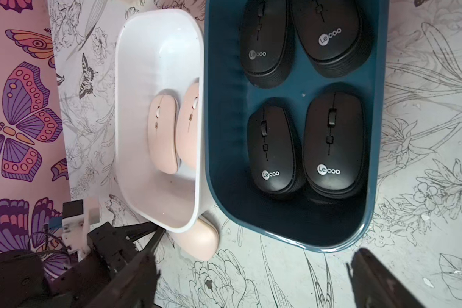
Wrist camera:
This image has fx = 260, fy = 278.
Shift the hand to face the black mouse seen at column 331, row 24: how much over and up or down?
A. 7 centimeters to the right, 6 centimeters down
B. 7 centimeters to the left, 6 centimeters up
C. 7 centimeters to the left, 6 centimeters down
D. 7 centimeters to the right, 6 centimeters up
D
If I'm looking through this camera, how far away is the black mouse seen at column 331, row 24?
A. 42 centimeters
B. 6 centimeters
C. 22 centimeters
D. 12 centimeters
C
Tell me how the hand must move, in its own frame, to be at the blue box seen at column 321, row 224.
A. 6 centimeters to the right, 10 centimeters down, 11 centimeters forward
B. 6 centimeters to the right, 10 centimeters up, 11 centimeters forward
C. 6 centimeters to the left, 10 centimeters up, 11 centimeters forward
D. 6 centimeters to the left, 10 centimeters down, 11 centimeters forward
A
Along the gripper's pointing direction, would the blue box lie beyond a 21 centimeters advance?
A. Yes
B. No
B
